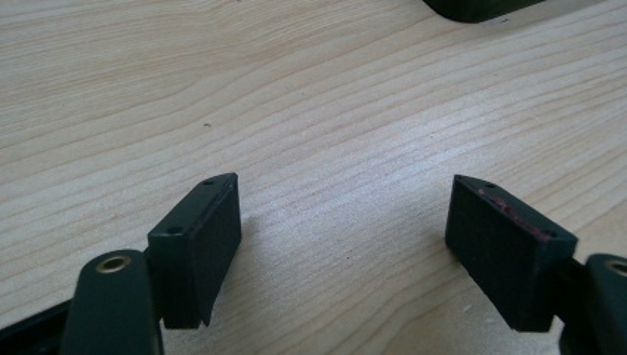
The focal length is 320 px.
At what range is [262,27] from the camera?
160mm

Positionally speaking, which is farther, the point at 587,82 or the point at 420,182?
the point at 587,82

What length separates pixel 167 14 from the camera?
165 mm

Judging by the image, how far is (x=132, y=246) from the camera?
0.352 feet

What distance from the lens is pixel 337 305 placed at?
10.0cm

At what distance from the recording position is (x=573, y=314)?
5.7 centimetres

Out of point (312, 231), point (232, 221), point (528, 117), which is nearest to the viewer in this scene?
point (232, 221)

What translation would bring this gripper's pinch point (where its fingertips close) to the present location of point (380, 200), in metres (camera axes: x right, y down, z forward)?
(0.015, 0.001, 0.003)

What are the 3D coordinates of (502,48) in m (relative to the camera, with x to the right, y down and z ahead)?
(0.092, -0.063, 0.155)

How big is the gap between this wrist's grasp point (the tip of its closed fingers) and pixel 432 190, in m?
0.04

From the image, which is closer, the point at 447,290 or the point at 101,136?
the point at 447,290

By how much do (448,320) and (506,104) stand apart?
9.5cm

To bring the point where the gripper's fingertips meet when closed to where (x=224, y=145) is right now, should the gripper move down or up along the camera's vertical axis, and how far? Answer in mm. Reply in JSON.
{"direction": "up", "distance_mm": 20}

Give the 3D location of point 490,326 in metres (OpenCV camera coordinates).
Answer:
(0.054, 0.045, 0.097)

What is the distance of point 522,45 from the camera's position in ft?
0.51

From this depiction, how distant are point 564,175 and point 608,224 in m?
0.02

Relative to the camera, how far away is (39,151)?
0.407 ft

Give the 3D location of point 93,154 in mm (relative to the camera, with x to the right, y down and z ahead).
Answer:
(-85, -9, 124)

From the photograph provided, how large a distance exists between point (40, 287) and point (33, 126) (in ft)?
0.23

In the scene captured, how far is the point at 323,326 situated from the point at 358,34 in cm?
13.2

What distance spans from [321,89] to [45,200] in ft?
0.37

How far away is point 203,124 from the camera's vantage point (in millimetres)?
131

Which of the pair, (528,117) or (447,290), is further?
(528,117)

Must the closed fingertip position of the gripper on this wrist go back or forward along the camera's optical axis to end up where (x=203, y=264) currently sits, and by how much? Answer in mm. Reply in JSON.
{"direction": "back", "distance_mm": 47}

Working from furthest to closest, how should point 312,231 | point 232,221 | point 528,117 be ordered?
1. point 528,117
2. point 312,231
3. point 232,221

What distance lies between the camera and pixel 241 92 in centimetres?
14.0

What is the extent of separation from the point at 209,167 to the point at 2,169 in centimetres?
7.8
